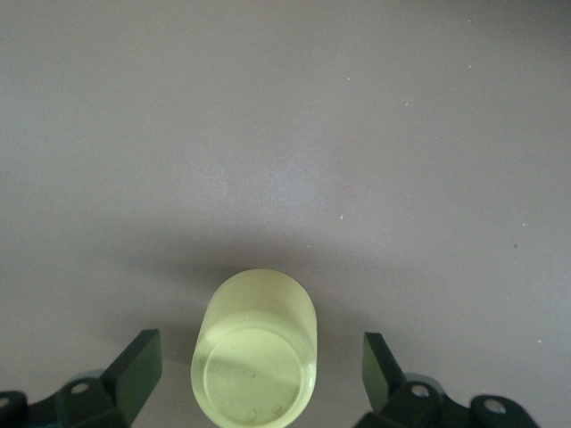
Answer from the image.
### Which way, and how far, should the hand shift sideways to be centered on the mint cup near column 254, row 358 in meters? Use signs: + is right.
-0.004

